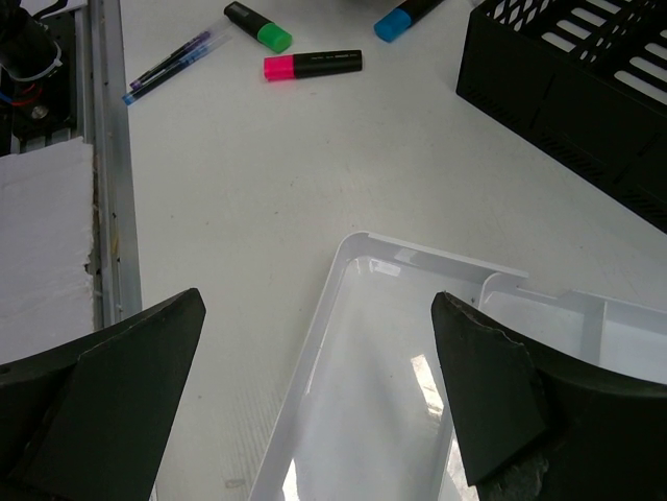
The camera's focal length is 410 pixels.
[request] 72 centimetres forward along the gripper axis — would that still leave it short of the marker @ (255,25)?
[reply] no
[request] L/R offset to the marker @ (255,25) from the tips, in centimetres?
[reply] left 8.5
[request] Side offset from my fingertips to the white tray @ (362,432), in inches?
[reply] right 1.0
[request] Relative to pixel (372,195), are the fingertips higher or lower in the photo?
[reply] lower
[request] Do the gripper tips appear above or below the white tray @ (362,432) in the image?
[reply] above
